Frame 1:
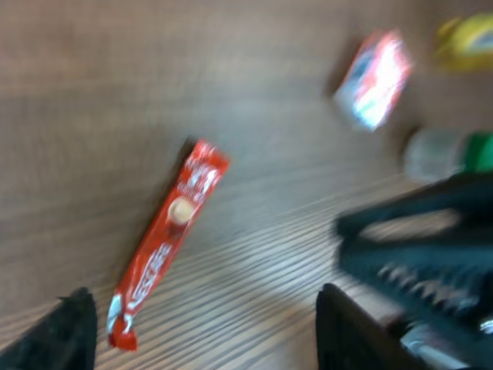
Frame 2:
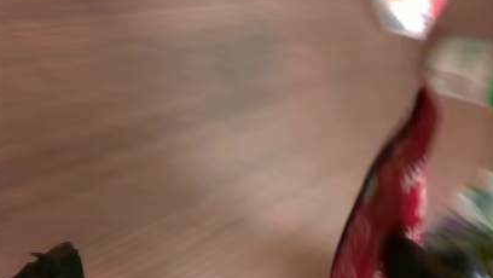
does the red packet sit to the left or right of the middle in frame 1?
left

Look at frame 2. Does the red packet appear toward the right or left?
right

